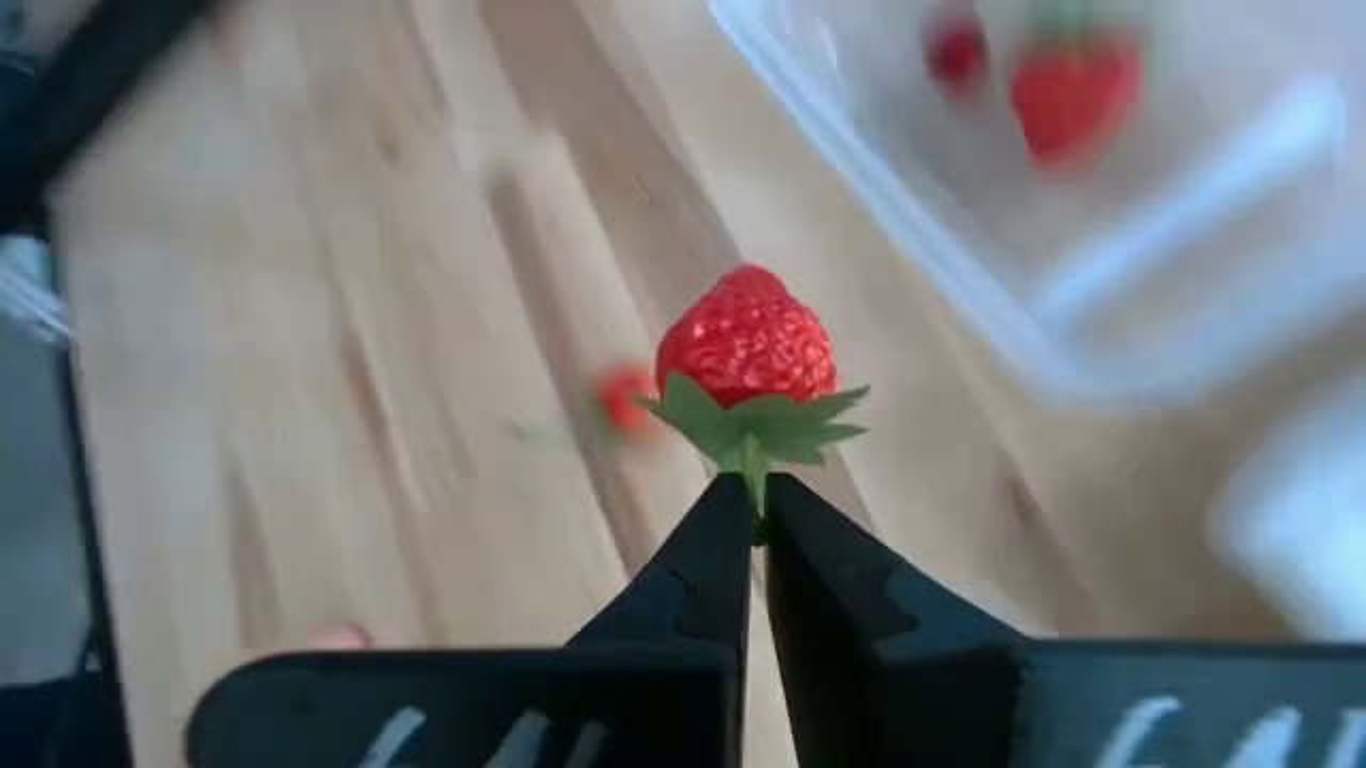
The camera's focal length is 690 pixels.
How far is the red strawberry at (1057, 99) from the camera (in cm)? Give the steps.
Real size ≈ 3.3 cm
Opposite edges: (1012, 99), (1140, 99)
Size in the image = 1140 - 1012 = 128 px
Depth = focal length · real size / size in the image = 690 · 3.3 / 128 = 17.8 cm
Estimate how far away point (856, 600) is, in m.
0.066
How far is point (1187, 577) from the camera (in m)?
0.177
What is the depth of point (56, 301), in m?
0.439
